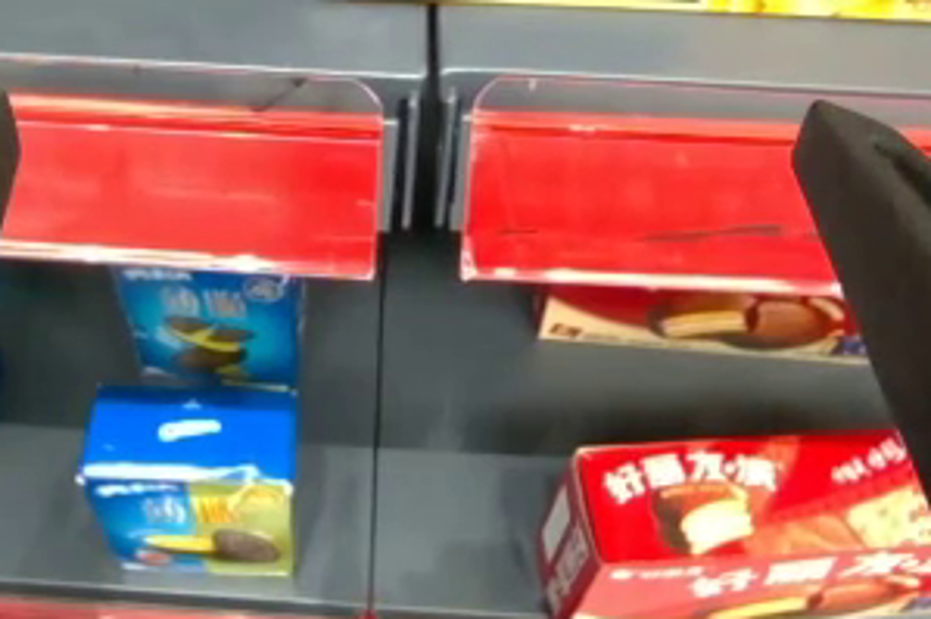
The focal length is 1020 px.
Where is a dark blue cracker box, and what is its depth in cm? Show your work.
Pixel: (191, 452)
Edges: (79, 482), (294, 482)
Span in the image = 294 - 79 = 215 px
True span ≈ 10.2 cm
Distance from the camera = focal length · true span / span in the image = 1020 · 10.2 / 215 = 48.4 cm
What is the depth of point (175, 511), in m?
0.505
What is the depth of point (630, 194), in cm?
22.6
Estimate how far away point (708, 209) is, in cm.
22.6
